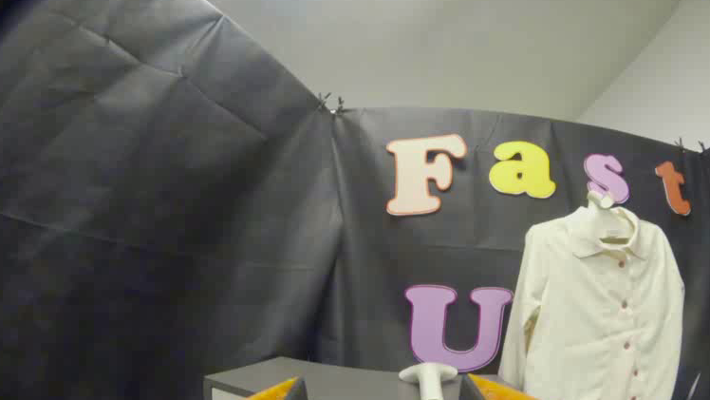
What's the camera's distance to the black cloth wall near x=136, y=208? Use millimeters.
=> About 464 millimeters
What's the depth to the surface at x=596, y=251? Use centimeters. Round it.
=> About 48 centimeters
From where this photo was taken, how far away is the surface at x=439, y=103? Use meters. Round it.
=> About 2.31 meters
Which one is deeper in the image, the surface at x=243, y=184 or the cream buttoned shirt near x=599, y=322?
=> The surface at x=243, y=184
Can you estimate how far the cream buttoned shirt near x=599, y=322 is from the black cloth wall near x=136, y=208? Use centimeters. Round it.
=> About 89 centimeters
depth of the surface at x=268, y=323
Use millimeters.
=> About 640 millimeters
